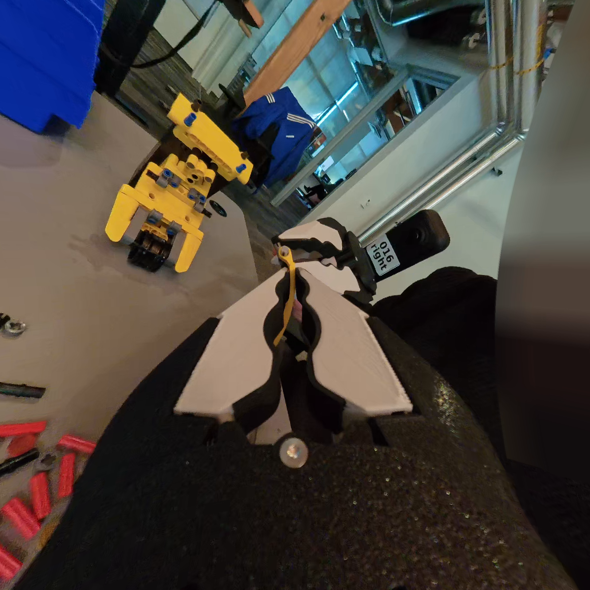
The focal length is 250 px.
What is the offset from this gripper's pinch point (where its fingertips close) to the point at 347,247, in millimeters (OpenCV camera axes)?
(55, -35, 107)

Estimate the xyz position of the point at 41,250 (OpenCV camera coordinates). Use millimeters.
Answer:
(-162, -28, 158)

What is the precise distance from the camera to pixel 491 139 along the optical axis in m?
2.413

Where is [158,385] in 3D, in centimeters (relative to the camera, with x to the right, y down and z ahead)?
(-3.8, 2.5, 7.0)

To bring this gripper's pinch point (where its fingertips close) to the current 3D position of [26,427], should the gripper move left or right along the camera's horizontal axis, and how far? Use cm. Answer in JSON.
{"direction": "left", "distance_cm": 11.6}

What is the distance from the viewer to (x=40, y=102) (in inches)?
7.60

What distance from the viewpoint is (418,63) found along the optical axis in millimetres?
2888

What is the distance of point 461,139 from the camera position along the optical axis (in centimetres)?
260.9

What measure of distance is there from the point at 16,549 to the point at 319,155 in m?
3.982

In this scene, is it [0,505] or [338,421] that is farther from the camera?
[0,505]

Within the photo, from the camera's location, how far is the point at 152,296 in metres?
0.204

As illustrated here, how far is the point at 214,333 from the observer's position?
0.088 m

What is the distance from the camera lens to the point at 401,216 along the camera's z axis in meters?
2.855

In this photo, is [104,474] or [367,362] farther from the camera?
[367,362]

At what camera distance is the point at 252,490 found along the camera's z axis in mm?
46

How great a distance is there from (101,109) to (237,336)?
0.406m

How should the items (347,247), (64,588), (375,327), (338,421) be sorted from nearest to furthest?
1. (64,588)
2. (338,421)
3. (375,327)
4. (347,247)

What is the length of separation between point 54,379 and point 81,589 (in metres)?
0.128

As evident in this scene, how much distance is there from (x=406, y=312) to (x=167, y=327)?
35.0 centimetres

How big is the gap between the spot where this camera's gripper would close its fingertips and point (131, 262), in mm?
144

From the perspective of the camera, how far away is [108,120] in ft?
1.020

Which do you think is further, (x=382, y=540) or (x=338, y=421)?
(x=338, y=421)

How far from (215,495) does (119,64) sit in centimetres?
264.8

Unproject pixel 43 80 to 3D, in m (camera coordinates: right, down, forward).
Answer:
(-0.186, -0.159, 0.183)

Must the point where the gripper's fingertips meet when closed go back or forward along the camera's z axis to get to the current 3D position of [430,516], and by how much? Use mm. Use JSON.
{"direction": "back", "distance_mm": 109}

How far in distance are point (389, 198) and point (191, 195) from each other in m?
3.139

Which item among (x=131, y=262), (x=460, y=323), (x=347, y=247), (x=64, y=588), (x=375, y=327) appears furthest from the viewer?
(x=460, y=323)
